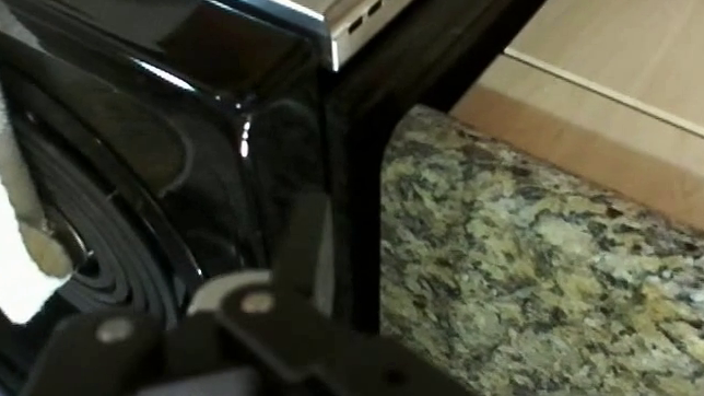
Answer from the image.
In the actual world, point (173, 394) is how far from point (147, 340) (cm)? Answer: Estimated: 0.9cm.
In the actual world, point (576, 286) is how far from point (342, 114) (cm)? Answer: Estimated: 11.9cm.
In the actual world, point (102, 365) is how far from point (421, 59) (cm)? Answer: Estimated: 22.0cm.
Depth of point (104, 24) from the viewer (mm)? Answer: About 281mm from the camera.
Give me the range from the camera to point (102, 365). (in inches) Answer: Maybe 4.1in.
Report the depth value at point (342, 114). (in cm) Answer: 28.3cm.
